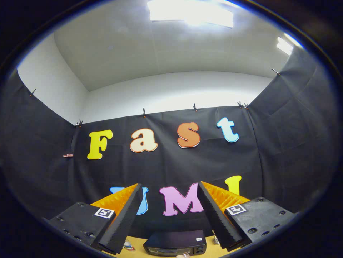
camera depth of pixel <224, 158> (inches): 33.0
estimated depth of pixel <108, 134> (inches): 38.3
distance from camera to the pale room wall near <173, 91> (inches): 63.2
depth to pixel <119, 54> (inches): 50.2
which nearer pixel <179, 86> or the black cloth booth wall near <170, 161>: black cloth booth wall near <170, 161>
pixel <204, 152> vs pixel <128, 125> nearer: pixel <204, 152>
